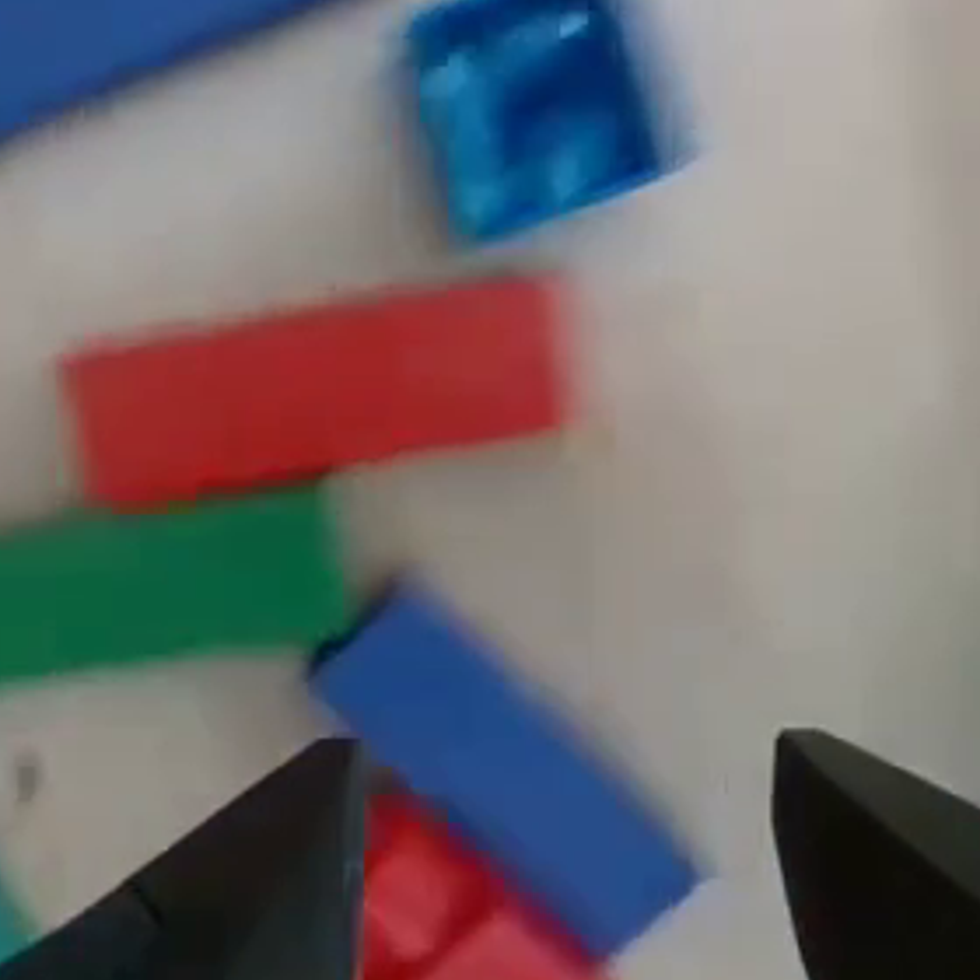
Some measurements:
the red bar at column 281, row 397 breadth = 2.4 centimetres.
breadth of the long blue block at column 491, row 757 = 2.5 centimetres.
max dimension of the long blue block at column 491, row 757 = 7.2 centimetres.
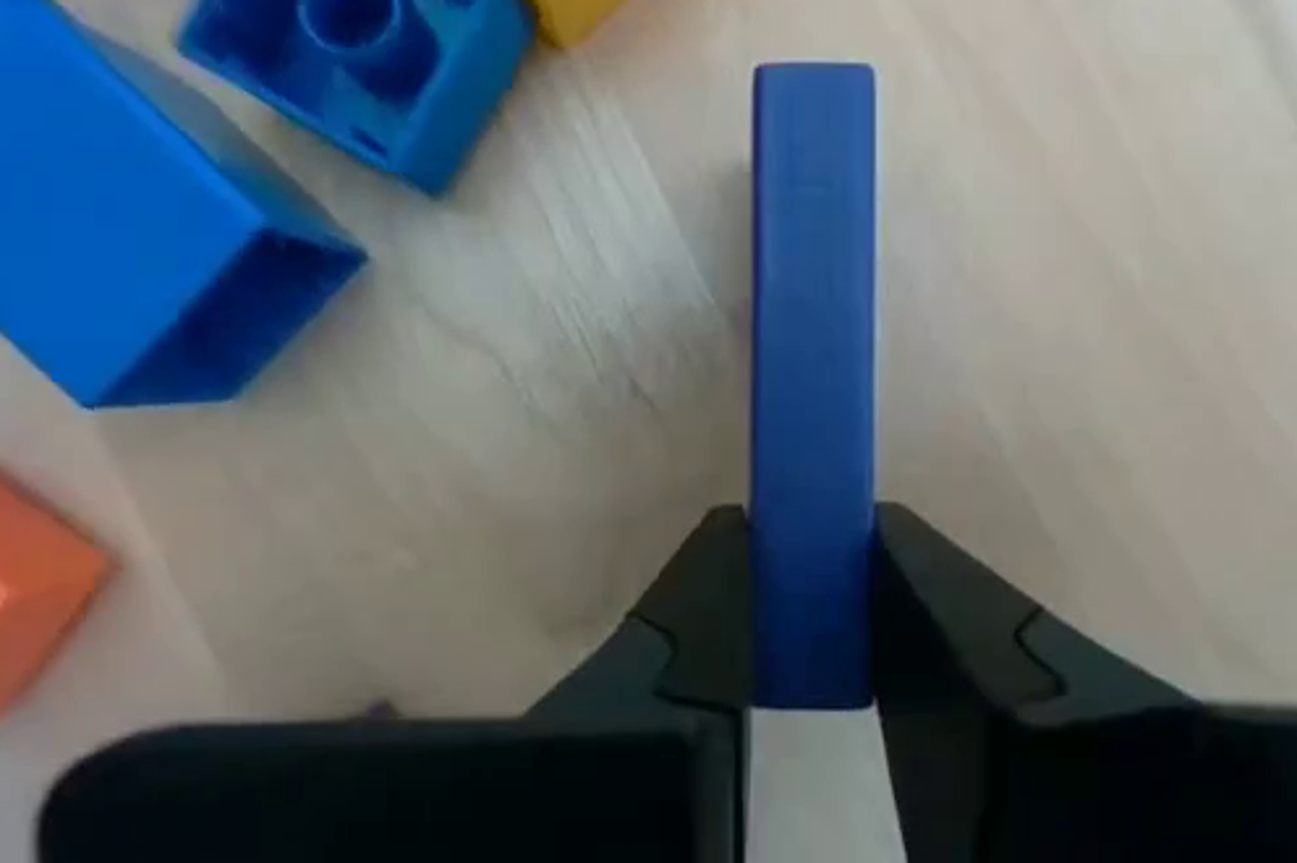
the blue bar at column 811, row 129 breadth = 1.3 centimetres.
max dimension of the blue bar at column 811, row 129 = 7.2 centimetres.
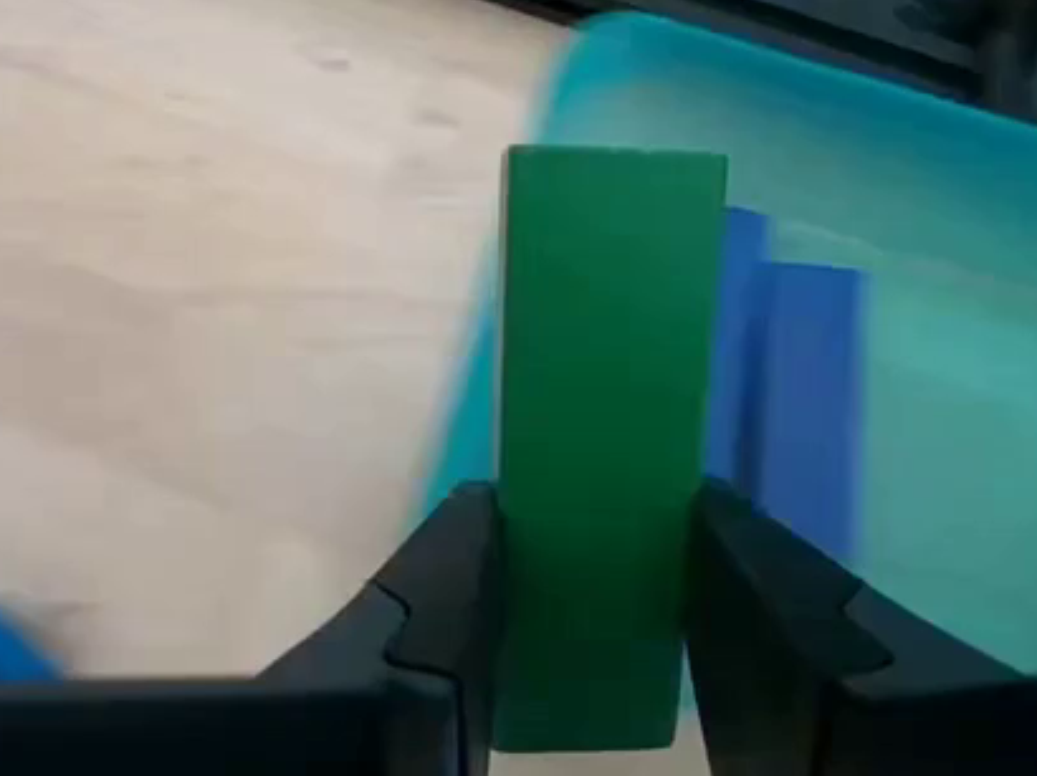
the long green bar breadth = 2.3 centimetres.
max dimension of the long green bar = 7.2 centimetres.
